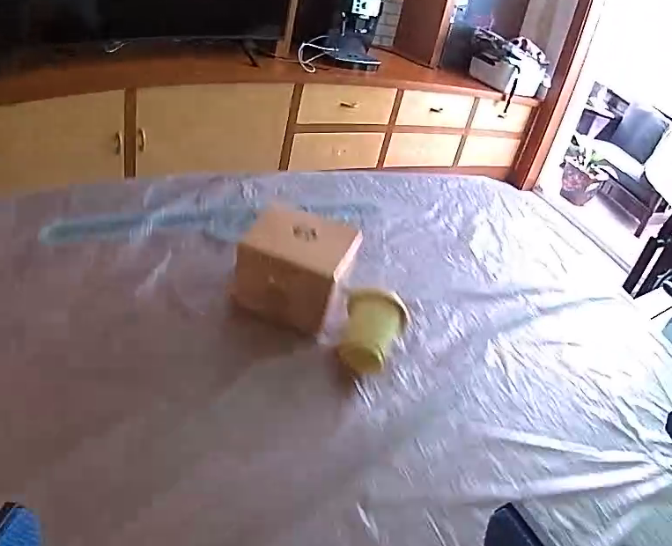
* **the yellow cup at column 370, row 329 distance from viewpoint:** 0.29m.
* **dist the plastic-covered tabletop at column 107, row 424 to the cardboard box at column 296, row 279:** 0.12m.
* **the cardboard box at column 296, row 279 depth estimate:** 0.29m.
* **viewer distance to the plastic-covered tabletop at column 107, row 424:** 0.22m.
